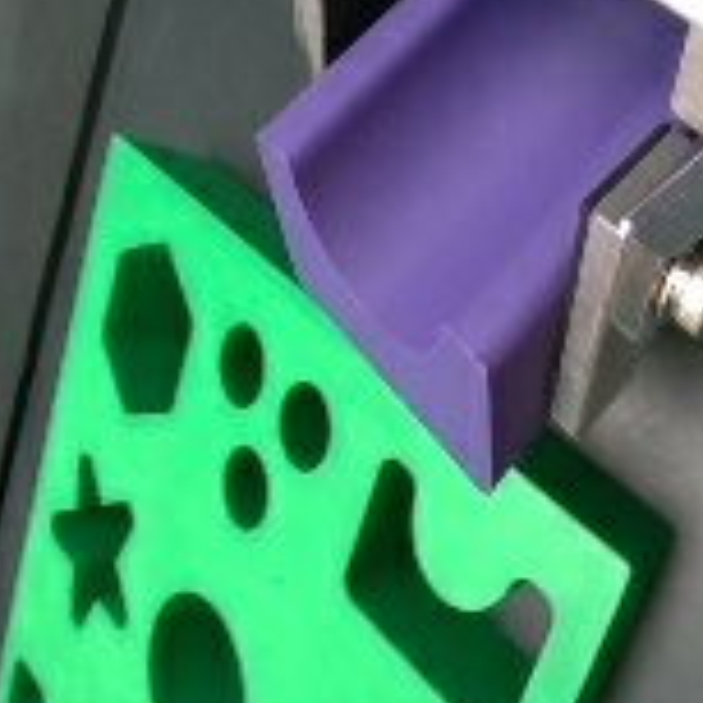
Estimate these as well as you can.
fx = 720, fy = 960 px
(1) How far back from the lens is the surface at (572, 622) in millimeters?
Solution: Around 181 mm
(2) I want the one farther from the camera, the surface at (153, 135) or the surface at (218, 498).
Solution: The surface at (153, 135)
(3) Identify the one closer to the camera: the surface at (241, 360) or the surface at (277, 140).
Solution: The surface at (277, 140)
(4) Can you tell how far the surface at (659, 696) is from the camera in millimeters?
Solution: Around 212 mm
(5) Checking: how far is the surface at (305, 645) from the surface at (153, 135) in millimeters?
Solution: Around 208 mm
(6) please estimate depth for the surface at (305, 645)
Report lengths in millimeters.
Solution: Around 234 mm
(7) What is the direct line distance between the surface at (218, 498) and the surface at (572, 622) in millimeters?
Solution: Around 131 mm
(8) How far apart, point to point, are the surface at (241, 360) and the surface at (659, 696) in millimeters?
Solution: Around 165 mm
